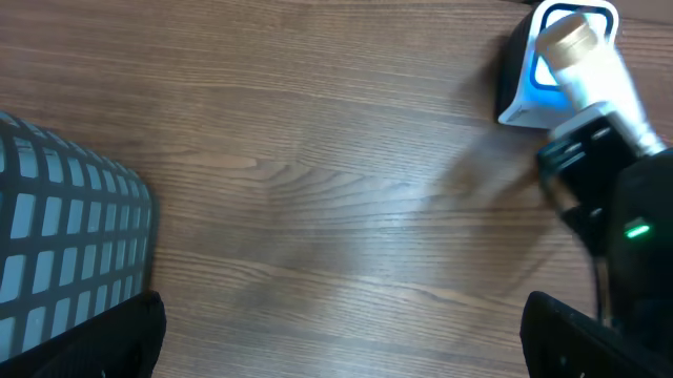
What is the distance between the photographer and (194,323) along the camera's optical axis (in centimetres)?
40.1

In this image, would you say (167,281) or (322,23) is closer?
(167,281)

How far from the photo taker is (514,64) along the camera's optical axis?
1.271 feet

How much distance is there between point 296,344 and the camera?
1.310 feet

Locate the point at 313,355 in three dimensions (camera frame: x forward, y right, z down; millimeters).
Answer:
(399, -29, 193)

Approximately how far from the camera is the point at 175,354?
398 millimetres

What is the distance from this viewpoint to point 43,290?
0.222 meters

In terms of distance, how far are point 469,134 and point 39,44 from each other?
1.828ft

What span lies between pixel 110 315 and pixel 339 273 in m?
0.341

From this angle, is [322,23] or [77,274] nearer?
[77,274]

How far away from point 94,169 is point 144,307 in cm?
24.7

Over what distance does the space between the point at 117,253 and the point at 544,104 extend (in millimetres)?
452

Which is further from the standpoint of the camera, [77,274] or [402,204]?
[402,204]

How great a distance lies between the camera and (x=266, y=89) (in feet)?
1.401

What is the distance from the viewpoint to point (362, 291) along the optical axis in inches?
15.96

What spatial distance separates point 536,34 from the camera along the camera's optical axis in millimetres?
353

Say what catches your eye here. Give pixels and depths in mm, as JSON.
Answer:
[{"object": "white tube", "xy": [599, 74], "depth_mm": 251}, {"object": "scanner", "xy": [534, 76], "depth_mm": 360}]

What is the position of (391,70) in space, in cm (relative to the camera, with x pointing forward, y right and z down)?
(43.0, 6.7, -15.2)
